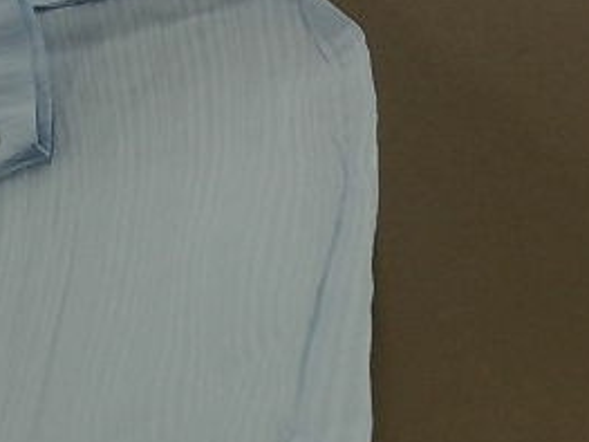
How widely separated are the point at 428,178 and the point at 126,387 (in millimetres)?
143

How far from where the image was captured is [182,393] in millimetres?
379

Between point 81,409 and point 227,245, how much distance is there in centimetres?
8.2

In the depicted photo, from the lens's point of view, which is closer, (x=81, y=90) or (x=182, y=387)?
(x=182, y=387)

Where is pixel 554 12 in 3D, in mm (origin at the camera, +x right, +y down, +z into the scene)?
(106, -85, 424)

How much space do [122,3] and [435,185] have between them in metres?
0.147

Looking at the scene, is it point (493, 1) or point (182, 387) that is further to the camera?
point (493, 1)

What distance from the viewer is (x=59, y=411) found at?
1.249ft

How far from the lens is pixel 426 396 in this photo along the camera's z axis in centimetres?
39.6

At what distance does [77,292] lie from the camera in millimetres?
400

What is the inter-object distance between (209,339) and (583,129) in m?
0.169

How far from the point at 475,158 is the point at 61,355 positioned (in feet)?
0.587

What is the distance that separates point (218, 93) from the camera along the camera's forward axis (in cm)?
40.9

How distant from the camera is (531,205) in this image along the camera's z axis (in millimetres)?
409

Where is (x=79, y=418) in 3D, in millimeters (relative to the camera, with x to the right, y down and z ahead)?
(-78, 72, 378)

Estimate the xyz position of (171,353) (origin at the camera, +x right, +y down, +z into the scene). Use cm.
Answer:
(-4.6, 4.9, 38.6)

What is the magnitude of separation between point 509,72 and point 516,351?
0.112 m

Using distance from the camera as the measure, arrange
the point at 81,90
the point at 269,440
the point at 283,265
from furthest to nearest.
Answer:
the point at 81,90 → the point at 283,265 → the point at 269,440

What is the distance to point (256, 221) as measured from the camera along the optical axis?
1.325 ft

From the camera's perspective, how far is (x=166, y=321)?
15.42 inches

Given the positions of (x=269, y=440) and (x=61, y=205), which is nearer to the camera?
(x=269, y=440)

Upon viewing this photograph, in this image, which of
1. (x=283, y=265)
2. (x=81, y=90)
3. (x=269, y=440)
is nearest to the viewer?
(x=269, y=440)

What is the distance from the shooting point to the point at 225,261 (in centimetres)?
39.9
